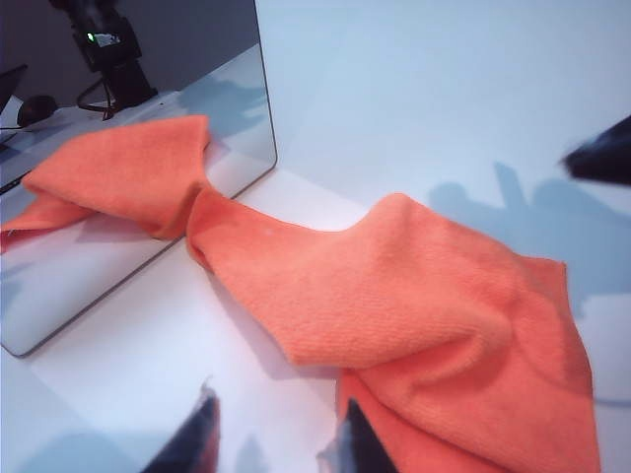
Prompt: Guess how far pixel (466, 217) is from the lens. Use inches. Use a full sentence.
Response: The distance between the lens and pixel (466, 217) is 13 in.

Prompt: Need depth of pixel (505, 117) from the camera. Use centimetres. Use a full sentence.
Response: Pixel (505, 117) has a depth from the camera of 42 cm.

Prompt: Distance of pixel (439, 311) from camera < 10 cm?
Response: no

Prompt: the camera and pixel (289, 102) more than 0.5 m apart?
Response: no

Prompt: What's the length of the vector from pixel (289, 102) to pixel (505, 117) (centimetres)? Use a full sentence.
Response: distance from pixel (289, 102) to pixel (505, 117) is roughly 20 cm

